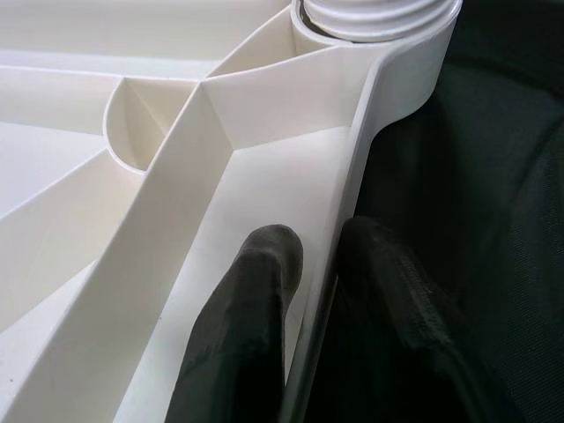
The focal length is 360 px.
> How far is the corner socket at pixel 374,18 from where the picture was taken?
9.8 cm
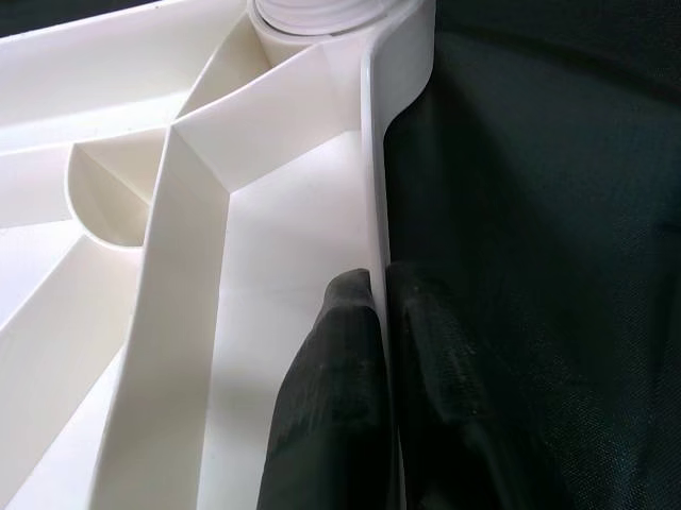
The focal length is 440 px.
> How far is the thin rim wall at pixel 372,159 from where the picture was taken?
11.6 cm
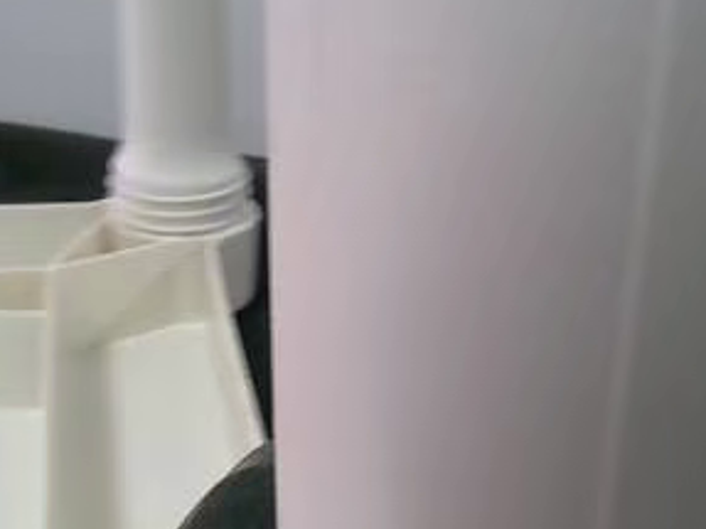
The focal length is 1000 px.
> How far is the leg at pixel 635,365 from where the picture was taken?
4.6 cm
